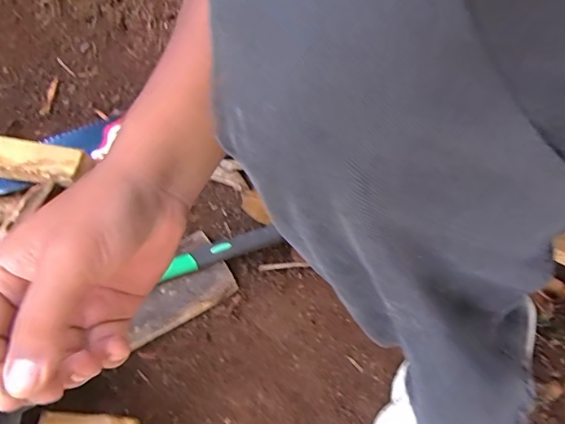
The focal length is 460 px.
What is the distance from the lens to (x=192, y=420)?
463 mm

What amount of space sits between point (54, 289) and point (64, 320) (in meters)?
0.01

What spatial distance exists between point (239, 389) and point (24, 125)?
0.50m

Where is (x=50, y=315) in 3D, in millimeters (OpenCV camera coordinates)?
(-103, 46, 204)

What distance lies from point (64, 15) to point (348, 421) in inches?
28.94

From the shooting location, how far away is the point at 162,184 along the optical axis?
0.26 metres

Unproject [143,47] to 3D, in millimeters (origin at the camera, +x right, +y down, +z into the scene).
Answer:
(-216, -257, 719)

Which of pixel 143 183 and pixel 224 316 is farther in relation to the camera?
pixel 224 316

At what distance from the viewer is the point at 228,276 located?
53.8 cm

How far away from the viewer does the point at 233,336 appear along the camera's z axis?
0.51m

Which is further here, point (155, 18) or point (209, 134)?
point (155, 18)

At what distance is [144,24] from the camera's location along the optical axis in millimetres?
714

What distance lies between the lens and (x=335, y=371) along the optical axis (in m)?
0.50

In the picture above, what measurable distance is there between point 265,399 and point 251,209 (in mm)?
220

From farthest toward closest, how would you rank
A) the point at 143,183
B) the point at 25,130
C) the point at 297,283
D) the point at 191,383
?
the point at 25,130, the point at 297,283, the point at 191,383, the point at 143,183

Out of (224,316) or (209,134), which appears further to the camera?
(224,316)

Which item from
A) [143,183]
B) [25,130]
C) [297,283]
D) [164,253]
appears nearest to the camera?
[143,183]

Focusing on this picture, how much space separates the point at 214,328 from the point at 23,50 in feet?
1.81

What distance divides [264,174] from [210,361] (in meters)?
0.38

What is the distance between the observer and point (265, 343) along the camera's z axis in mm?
511

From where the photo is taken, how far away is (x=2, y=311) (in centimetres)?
22.7

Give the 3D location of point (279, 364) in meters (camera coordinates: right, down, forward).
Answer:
(-0.003, 0.167, 0.498)

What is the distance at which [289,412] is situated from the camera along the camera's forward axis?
46.8 centimetres
